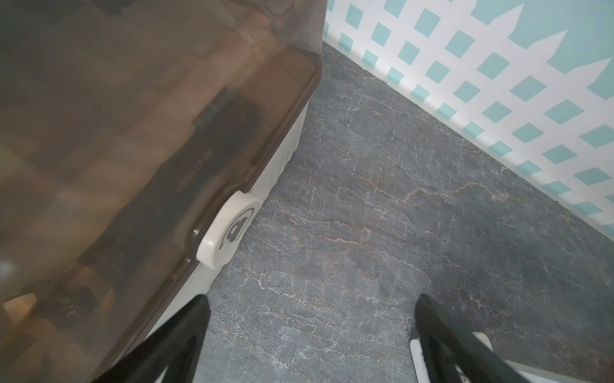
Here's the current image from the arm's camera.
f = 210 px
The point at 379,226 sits 30.9cm from the camera.
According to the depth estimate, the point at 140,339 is 11.8cm from the camera.
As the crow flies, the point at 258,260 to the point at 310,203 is 9.8cm.
